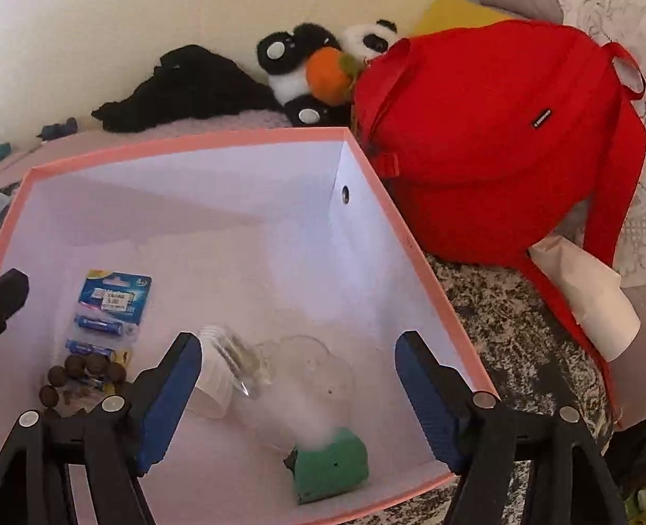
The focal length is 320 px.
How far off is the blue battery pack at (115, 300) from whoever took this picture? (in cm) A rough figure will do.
28 cm
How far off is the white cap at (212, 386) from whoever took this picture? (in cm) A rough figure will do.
20 cm
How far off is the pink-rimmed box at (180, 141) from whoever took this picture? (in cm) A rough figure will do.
26 cm
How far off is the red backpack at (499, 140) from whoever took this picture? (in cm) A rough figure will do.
32 cm
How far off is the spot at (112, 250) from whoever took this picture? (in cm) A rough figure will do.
31 cm
